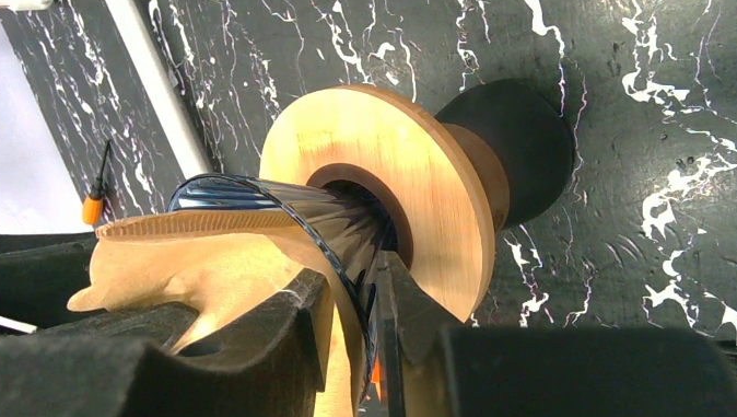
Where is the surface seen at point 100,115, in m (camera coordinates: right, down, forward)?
(-0.368, -0.128, 0.652)

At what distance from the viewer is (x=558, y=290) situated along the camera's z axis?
31.6 centimetres

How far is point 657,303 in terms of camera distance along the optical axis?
27.8cm

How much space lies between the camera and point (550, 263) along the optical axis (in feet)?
1.02

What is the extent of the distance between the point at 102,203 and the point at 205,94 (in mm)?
377

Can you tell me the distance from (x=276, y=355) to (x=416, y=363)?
0.086 ft

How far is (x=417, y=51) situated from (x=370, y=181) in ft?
0.54

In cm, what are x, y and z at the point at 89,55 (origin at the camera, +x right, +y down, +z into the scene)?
(-35.9, -19.7, 61.1)

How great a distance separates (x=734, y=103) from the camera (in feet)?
0.73

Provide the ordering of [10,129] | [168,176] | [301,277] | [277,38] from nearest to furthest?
1. [301,277]
2. [277,38]
3. [168,176]
4. [10,129]

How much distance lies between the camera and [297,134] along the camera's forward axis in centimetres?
20.6

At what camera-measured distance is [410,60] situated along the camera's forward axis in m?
0.32

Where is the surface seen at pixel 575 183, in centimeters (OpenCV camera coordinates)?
(12.5, -1.5, 28.3)

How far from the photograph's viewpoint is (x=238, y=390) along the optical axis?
0.06 meters

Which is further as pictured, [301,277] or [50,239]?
[50,239]

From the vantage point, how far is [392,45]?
1.076 feet

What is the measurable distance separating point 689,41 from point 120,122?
2.041ft

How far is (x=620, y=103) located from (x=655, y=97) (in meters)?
0.02

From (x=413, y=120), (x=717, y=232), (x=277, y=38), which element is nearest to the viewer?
(x=413, y=120)

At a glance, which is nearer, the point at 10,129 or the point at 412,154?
the point at 412,154

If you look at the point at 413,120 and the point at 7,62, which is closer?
the point at 413,120

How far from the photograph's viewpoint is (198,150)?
20.07 inches

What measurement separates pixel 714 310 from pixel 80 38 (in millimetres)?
717
